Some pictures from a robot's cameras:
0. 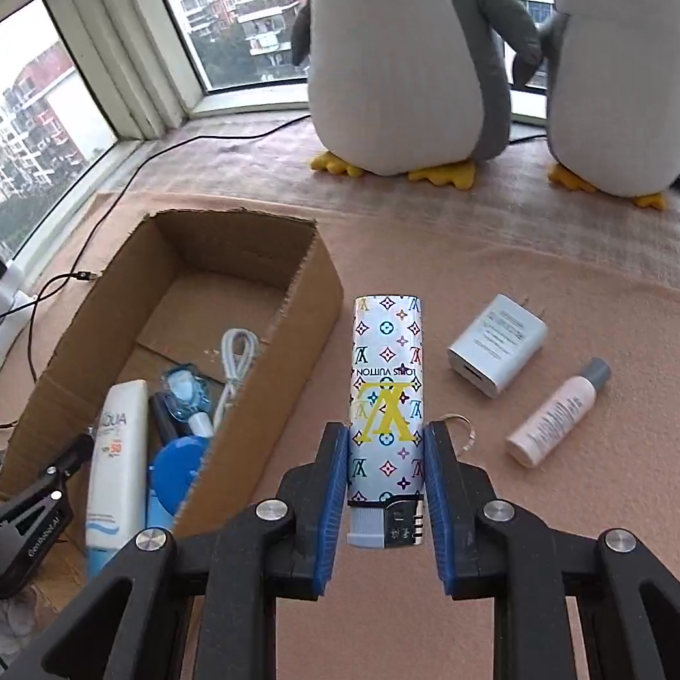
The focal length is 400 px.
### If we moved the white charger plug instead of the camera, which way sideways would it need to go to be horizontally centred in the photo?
left

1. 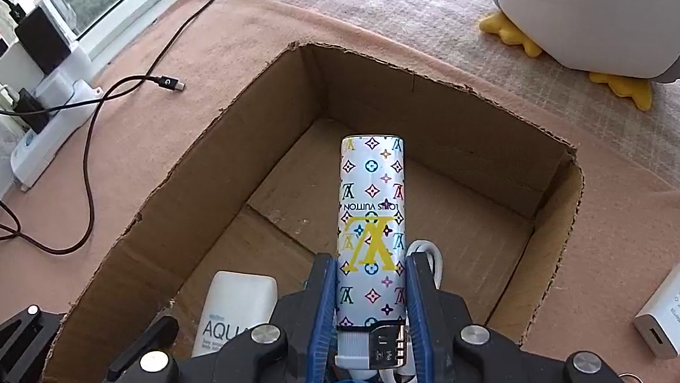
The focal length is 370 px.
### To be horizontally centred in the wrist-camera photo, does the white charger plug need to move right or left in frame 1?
left

